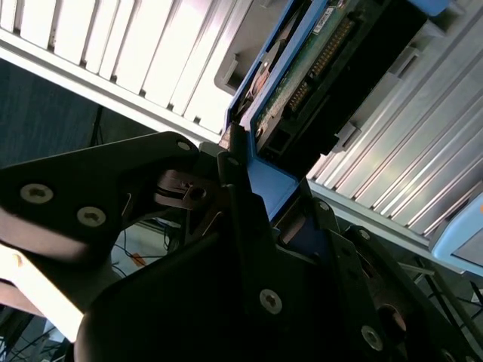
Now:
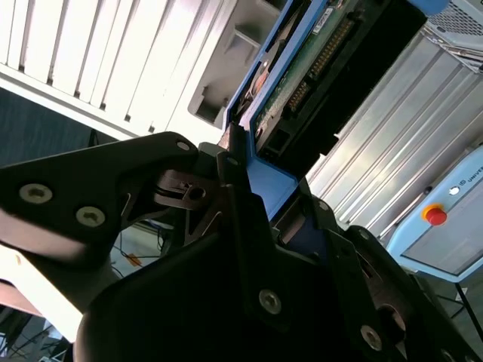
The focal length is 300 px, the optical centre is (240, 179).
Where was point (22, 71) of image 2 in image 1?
[17, 34]
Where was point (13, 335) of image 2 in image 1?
[13, 338]
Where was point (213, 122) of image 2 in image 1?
hidden
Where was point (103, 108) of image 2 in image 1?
[113, 81]
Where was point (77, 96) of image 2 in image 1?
[83, 66]
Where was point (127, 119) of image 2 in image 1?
[141, 94]
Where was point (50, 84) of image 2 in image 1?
[51, 51]
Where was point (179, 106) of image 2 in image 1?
[203, 79]
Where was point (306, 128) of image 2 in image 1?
moved
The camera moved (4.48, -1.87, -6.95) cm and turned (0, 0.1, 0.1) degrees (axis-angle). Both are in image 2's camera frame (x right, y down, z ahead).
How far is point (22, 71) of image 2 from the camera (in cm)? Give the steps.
Same point in image 1: (17, 34)
Lens distortion: small
Corrected for the turn = (17, 34) rotated by (0, -0.1, -0.1) degrees = (16, 34)
Disparity in y = 34 − 71 = -37 px
Pixels from centre = 34 − 179 = -145 px
Depth = (focal length × move down − pixels from centre × move ahead) ÷ disparity = (300 × (-1.87) − (-145) × (-6.95)) ÷ (-37) = (-561 − 1007.75) ÷ (-37) = -1568.75 ÷ (-37) = 42.4 cm
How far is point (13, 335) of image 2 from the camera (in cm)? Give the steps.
Same point in image 1: (13, 338)
Lens distortion: small
Corrected for the turn = (13, 338) rotated by (0, -0.1, -0.1) degrees = (12, 339)
Disparity in y = 339 − 335 = 4 px, too small to triangulate
Depth by eye ≈ 168.6 cm
